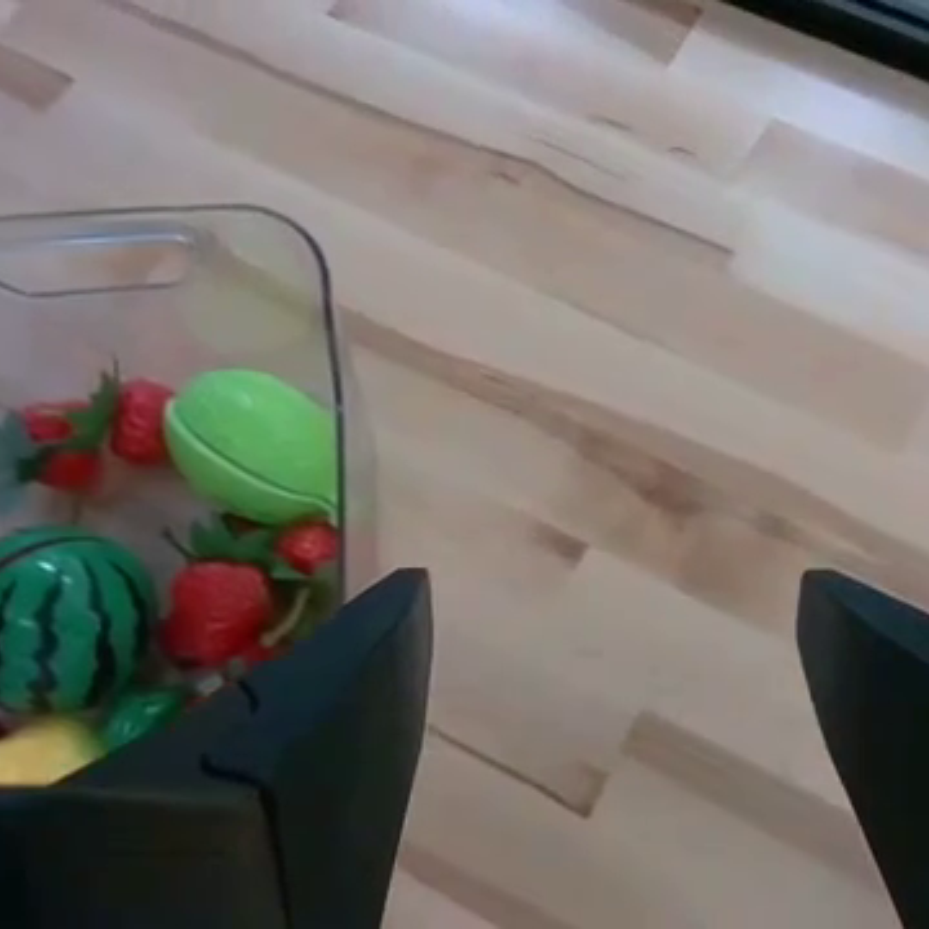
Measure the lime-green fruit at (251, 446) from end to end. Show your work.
True size ≈ 5.8 cm
Edge pixels: (169, 446), (336, 446)
Apparent size = 336 − 169 = 167 px
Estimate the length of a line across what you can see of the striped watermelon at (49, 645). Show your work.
True size ≈ 5.8 cm
Edge pixels: (49, 527), (49, 710)
Apparent size = 710 − 527 = 183 px
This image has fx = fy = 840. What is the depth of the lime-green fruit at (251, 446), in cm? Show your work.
Distance from the camera = focal length × true size / apparent size = 840 × 5.8 / 167 = 29.2 cm
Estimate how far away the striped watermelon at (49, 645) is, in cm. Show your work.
Distance from the camera = focal length × true size / apparent size = 840 × 5.8 / 183 = 26.6 cm
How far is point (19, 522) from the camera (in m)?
0.319
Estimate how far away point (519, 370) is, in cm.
34.7
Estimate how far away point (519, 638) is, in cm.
31.1
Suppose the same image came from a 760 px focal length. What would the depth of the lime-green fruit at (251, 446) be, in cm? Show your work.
Distance from the camera = focal length × true size / apparent size = 760 × 5.8 / 167 = 26.4 cm
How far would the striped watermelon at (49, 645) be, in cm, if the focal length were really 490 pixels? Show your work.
Distance from the camera = focal length × true size / apparent size = 490 × 5.8 / 183 = 15.5 cm
